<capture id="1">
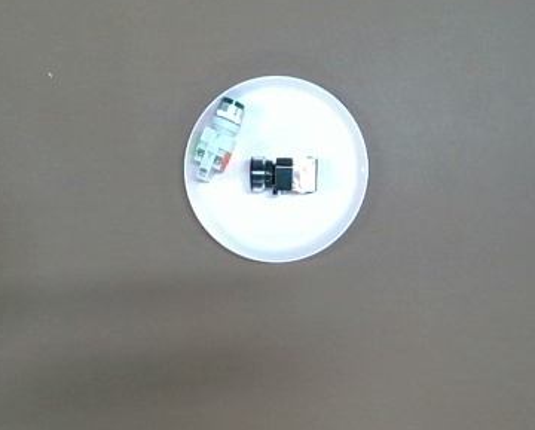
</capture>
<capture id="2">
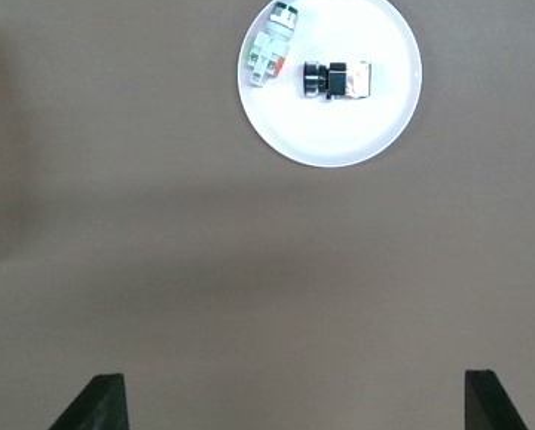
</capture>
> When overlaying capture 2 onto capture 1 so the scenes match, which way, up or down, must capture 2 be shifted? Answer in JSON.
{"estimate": "down"}
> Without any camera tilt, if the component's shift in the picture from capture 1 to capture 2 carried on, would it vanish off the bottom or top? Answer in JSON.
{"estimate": "top"}
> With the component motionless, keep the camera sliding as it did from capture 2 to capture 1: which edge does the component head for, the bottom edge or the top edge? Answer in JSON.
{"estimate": "the bottom edge"}
